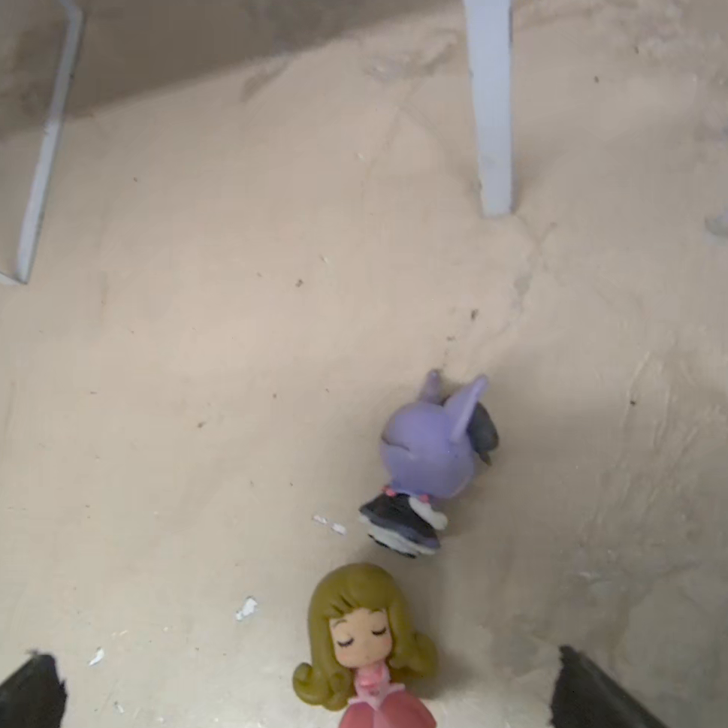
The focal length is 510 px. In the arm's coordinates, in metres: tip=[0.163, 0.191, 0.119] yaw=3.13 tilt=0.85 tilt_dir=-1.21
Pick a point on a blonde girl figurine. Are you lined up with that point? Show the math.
Blonde girl figurine: at (370, 650)
Spot straight below the gripper: (401, 639)
Offset right in the picture ≈ -0.009 m
Offset up in the picture ≈ -0.003 m
Picture right, in the arm's axes = (cos(yaw), sin(yaw)) = (cos(3.13), sin(3.13)) = (-1.000, 0.012)
Picture up, in the arm's axes = (-sin(yaw), cos(yaw)) = (-0.012, -1.000)
Move = offset right × picture right + offset up × picture up = -0.009 × (-1.000, 0.012) + (-0.003) × (-0.012, -1.000) = (0.009, 0.003) m
Target = tip + move = (0.163, 0.191) + (0.009, 0.003) = (0.172, 0.194) m
Distance to move = √(0.009² + 0.003²) = 0.009 m
Lined up (within 0.02 m)? 0.009 < 0.02, so yes
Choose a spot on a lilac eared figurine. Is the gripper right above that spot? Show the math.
Lilac eared figurine: at (439, 435)
Spot straight below the gripper: (401, 639)
Offset right in the picture ≈ 0.020 m
Offset up in the picture ≈ 0.061 m
Picture right, in the arm's axes = (cos(yaw), sin(yaw)) = (cos(3.13), sin(3.13)) = (-1.000, 0.012)
Picture up, in the arm's axes = (-sin(yaw), cos(yaw)) = (-0.012, -1.000)
Move = offset right × picture right + offset up × picture up = 0.020 × (-1.000, 0.012) + 0.061 × (-0.012, -1.000) = (-0.021, -0.061) m
Target = tip + move = (0.163, 0.191) + (-0.021, -0.061) = (0.142, 0.130) m
Distance to move = √((-0.021)² + (-0.061)²) = 0.065 m
Lined up (within 0.02 m)? 0.065 ≥ 0.02, so no
